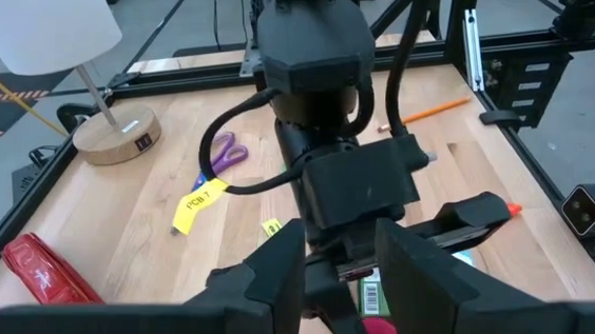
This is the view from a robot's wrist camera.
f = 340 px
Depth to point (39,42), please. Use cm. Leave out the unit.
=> 45.5
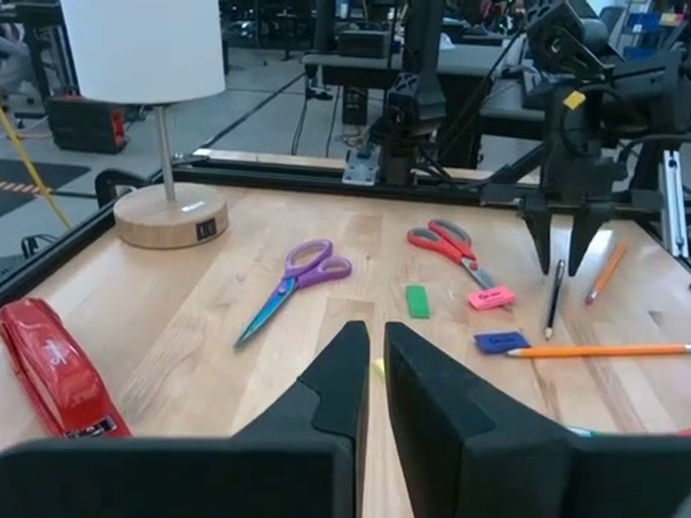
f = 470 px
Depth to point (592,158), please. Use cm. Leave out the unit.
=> 45.9
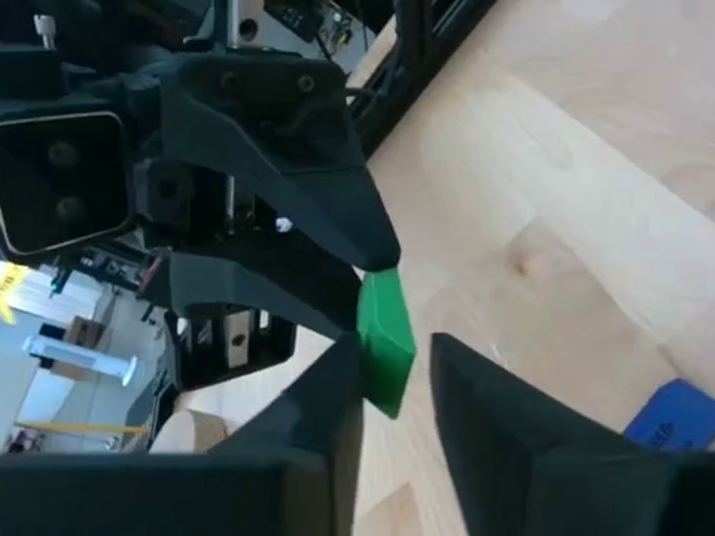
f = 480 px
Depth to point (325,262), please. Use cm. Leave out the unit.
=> 15.7
